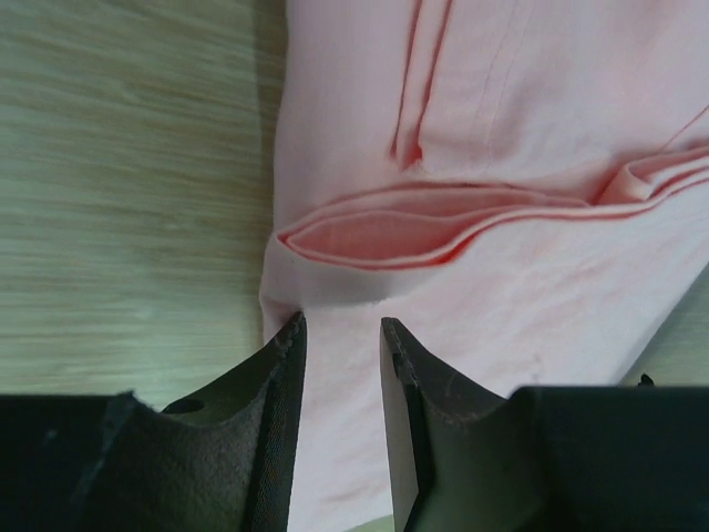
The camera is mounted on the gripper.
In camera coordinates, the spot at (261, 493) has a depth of 0.070 m.
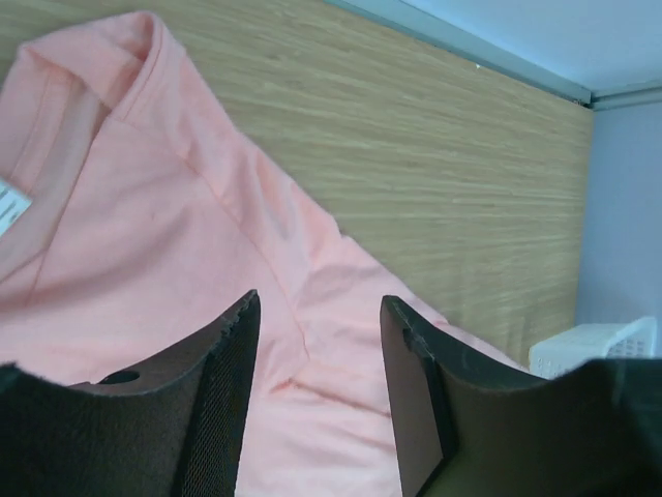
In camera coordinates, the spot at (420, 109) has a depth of 0.402 m.
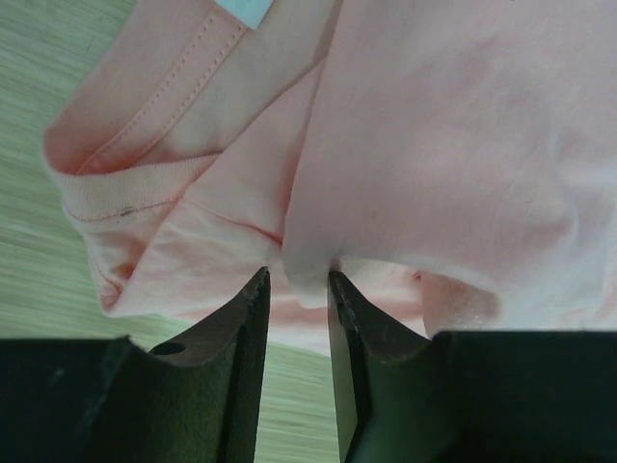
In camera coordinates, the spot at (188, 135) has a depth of 0.126 m.
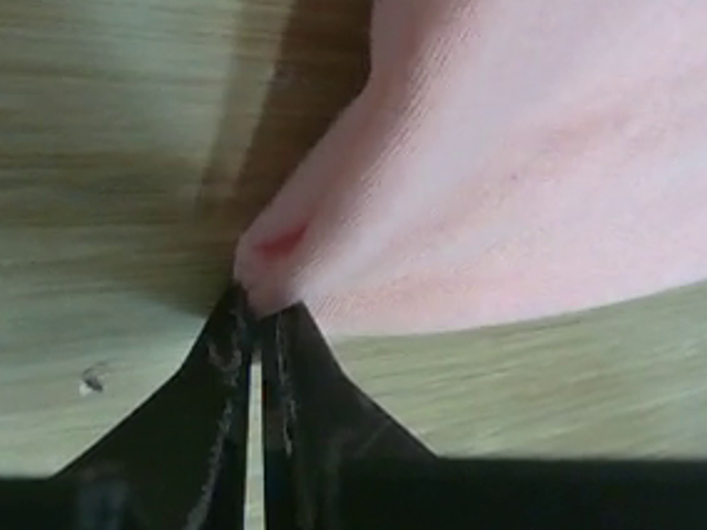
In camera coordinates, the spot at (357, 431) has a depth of 0.092 m.
